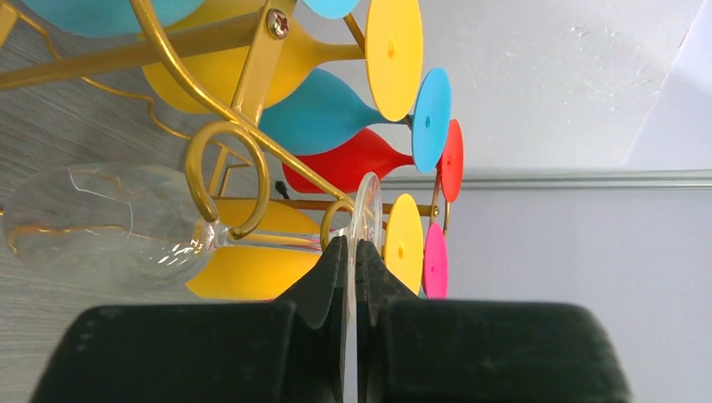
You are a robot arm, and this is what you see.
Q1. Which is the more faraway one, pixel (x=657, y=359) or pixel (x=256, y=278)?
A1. pixel (x=657, y=359)

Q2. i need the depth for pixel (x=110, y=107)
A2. ~0.388 m

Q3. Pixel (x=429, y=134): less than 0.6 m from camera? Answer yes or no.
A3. yes

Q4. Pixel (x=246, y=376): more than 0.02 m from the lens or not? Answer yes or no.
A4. yes

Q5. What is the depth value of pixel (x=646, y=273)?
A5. ~0.720 m

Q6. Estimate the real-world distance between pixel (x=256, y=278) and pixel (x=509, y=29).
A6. ~0.452 m

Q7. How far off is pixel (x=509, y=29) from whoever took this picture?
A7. ~0.477 m

